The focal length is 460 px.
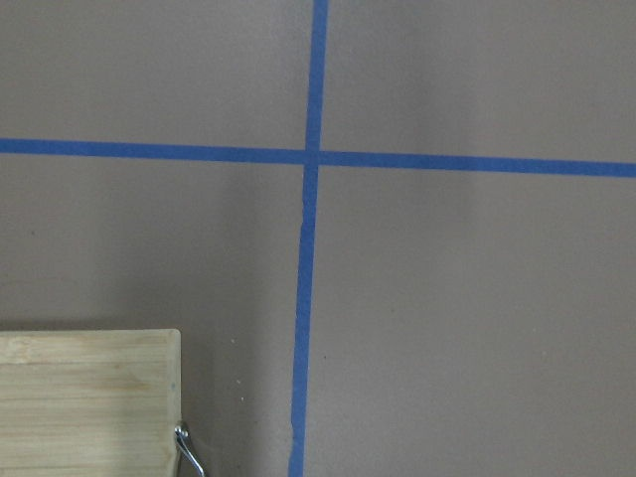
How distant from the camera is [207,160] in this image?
31.5 centimetres

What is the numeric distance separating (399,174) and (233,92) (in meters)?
0.13

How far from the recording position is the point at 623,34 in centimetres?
32.1

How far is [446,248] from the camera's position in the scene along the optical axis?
1.042ft

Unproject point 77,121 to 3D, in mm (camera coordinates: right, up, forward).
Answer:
(-166, 79, 314)

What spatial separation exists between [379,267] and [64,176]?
22.5 cm

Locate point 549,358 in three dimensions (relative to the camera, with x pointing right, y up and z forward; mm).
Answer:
(161, -84, 318)

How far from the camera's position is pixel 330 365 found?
0.32m

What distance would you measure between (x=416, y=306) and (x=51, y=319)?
9.87 inches

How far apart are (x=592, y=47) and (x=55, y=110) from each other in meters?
0.38

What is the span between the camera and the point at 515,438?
31.7 centimetres

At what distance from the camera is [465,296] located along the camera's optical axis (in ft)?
1.04

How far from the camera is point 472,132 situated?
319 mm

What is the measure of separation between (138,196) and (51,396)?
14.0 centimetres

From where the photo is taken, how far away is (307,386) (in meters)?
0.32

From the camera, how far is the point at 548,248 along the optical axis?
31.9 cm

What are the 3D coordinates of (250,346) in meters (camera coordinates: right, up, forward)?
(-0.046, -0.075, 0.314)

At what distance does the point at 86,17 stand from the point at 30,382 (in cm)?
24.7

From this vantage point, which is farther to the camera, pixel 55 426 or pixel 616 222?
pixel 616 222
